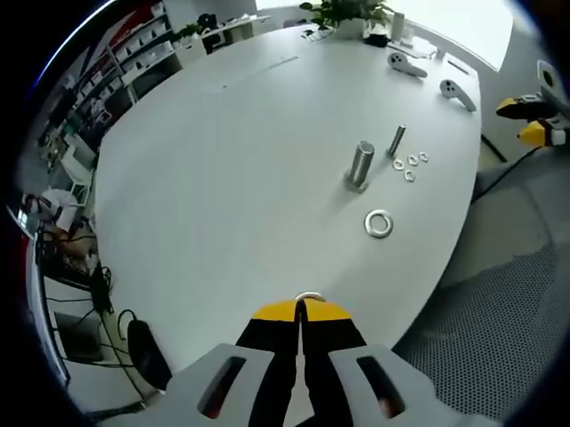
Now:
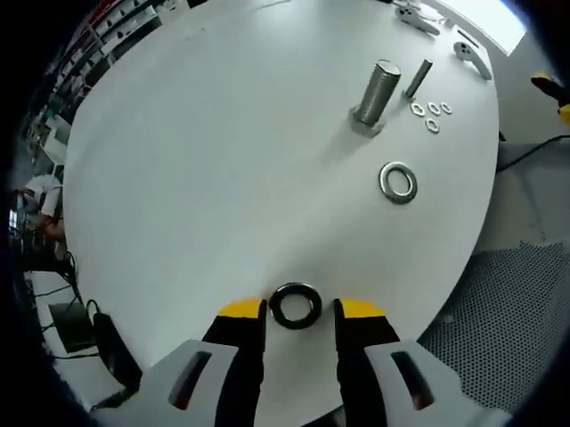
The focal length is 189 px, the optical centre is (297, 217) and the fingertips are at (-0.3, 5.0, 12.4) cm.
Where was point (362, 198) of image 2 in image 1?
[351, 239]
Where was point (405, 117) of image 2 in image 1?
[387, 173]
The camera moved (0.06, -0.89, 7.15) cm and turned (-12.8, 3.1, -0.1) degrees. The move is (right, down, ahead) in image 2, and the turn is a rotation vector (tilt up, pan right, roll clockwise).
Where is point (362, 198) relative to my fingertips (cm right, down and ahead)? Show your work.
In image 1: (351, 239)
Lens distortion: small
Without the rotation = (351, 239) rotated by (12.8, -3.1, 0.1) degrees = (340, 197)
Disparity in x = 340 - 362 = -22 px
Pixels from centre = 340 - 297 = 43 px
Depth = (focal length * move right - pixels from centre * move ahead) / disparity = (189 * 0.06 - 43 * 7.15) / (-22) = (11.34 - 307.45) / (-22) = -296.11 / (-22) = 13.5 cm
Right of the camera ~ 4.9 cm
Down from the camera ~ -1.4 cm
Offset = (right, down, depth) - fingertips = (4.9, -1.4, 13.5) - (-0.3, 5.0, 12.4) = (5.2, -6.4, 1.1) cm
Would closing now pinch that exact spot? no
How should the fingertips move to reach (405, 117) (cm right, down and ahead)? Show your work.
In image 1: (387, 173)
Lens distortion: too large to triangulate
Estimated depth ~ 15.2 cm
Right of the camera ~ 11.2 cm
Down from the camera ~ -10.3 cm
Offset = (right, down, depth) - fingertips = (11.2, -10.3, 15.2) - (-0.3, 5.0, 12.4) = (11.5, -15.3, 2.8) cm
Would closing now pinch that exact spot? no
